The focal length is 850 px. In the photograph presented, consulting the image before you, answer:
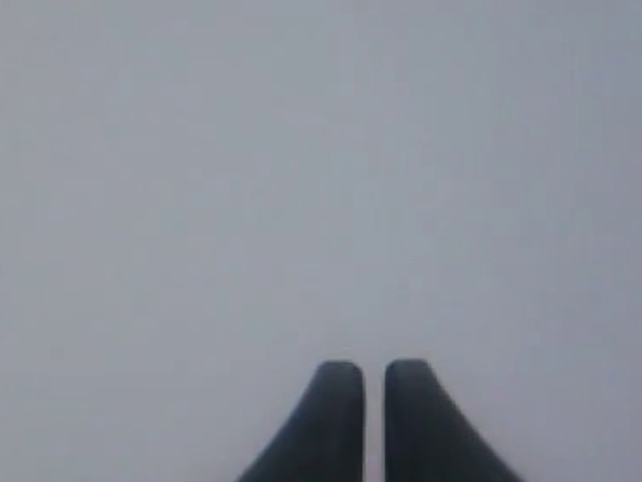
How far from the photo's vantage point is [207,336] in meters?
0.679

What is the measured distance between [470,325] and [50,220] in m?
0.342

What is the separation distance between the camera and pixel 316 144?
668mm

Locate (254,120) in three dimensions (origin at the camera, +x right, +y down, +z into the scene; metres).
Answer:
(-0.052, -0.095, 0.673)

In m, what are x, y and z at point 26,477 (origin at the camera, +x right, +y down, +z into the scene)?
(-0.231, 0.187, 0.699)

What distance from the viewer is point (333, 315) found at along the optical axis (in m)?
0.667

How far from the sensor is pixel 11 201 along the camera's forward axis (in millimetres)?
699

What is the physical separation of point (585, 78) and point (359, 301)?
0.246 meters

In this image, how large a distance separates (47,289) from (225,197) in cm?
15.9

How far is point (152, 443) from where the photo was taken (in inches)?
26.97

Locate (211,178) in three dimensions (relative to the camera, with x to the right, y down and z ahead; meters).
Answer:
(-0.086, -0.049, 0.678)

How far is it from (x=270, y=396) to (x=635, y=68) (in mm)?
381

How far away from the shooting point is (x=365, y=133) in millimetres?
663

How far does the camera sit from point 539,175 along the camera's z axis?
0.648 meters

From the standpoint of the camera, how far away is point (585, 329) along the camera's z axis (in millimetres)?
647

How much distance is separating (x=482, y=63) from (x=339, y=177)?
14.3cm

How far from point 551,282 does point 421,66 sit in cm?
19.6

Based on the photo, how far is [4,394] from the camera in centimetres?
69.8
